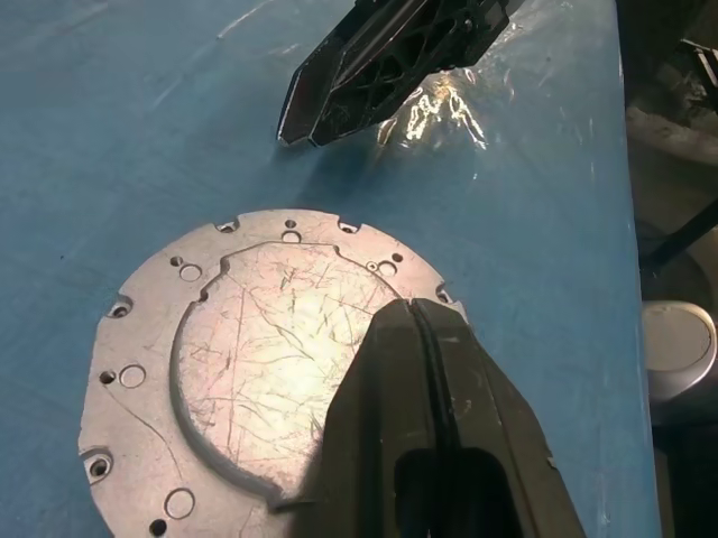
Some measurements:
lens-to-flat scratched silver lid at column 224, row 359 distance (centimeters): 9.8
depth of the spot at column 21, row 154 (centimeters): 16.2
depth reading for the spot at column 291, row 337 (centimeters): 10.4
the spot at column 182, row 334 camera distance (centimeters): 10.1
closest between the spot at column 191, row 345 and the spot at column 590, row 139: spot at column 191, row 345
